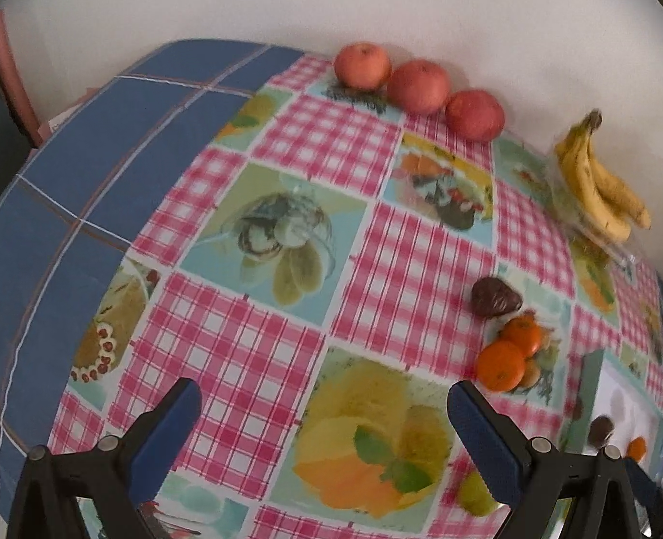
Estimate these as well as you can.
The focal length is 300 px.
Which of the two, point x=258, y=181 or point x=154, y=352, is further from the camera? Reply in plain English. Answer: Point x=258, y=181 is deeper.
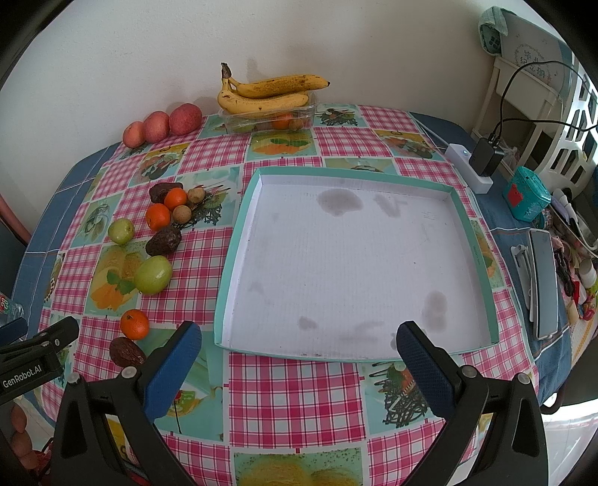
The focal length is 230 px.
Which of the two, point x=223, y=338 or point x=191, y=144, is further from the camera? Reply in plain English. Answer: Point x=191, y=144 is deeper.
